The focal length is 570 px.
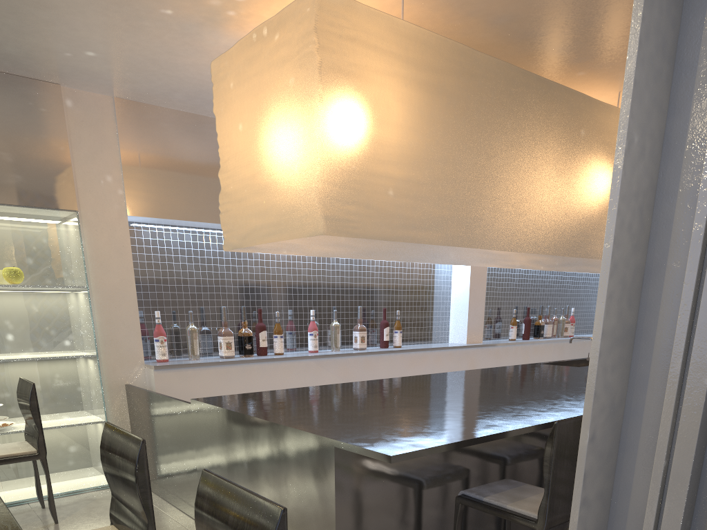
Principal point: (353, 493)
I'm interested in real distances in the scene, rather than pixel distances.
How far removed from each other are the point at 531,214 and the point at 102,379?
1.44 metres

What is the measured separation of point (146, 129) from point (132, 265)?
0.42 m

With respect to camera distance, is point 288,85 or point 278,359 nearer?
point 288,85

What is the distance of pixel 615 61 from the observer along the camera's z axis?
1507 millimetres

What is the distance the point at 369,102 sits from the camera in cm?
115

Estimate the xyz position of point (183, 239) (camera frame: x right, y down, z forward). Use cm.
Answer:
(-63, -94, 210)

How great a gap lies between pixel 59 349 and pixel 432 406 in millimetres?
1226

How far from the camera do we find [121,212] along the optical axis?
6.03 ft

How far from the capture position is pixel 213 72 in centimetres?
135

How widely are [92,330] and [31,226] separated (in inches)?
12.9

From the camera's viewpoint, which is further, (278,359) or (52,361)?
(278,359)

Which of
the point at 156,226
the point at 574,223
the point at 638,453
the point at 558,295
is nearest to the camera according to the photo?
the point at 638,453

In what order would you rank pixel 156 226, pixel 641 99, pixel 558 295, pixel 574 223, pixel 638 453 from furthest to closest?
1. pixel 558 295
2. pixel 156 226
3. pixel 574 223
4. pixel 638 453
5. pixel 641 99

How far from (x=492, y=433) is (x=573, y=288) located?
3098 mm

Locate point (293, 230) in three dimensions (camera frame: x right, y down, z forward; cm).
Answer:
(-13, -57, 123)

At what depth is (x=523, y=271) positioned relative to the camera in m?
3.36

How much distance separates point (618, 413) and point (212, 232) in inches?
77.3

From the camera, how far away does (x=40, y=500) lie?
5.92 ft

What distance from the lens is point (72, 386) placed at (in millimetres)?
1861

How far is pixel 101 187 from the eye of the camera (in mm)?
1786

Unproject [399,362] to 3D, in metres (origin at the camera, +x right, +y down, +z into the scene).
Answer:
(0.21, -0.61, 2.64)

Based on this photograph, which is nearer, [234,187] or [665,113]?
[665,113]

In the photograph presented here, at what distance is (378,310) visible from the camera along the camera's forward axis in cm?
275
